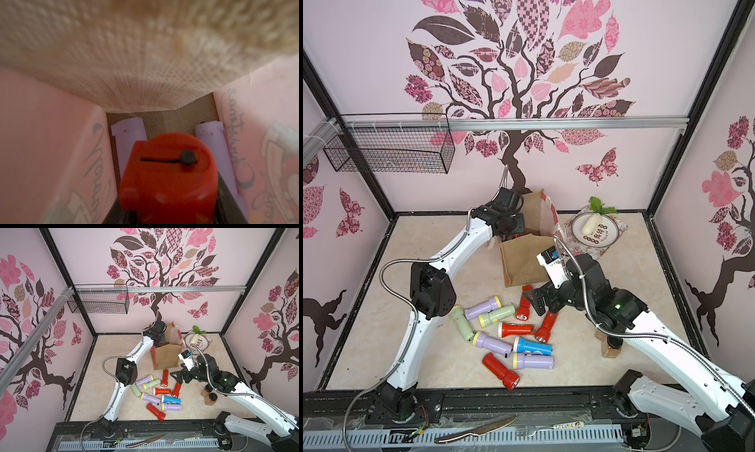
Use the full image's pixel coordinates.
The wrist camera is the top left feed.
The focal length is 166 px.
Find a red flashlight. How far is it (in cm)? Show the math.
Pixel: (168, 173)
Edge pixels: (119, 187), (217, 187)
Size in pixels = 217 - 119 = 98 px
Real size: about 3.7 cm
Distance from the camera = focal length * real size / size in pixels = 166 * 3.7 / 98 = 6.3 cm
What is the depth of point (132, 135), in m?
0.188
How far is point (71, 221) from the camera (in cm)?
11.1
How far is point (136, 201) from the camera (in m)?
0.060
